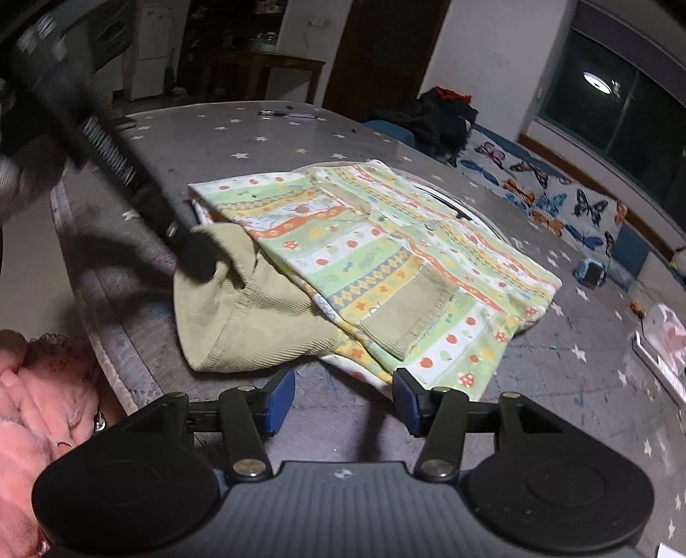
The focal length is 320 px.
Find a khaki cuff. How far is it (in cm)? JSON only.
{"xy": [407, 317], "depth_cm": 22.5}
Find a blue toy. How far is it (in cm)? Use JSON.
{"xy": [591, 270], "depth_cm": 39.8}
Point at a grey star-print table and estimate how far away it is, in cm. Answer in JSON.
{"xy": [557, 386], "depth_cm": 22.6}
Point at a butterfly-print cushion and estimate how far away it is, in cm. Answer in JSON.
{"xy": [557, 201], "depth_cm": 153.2}
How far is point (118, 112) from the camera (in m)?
2.65
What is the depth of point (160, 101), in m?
3.14
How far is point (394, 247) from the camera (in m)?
0.27
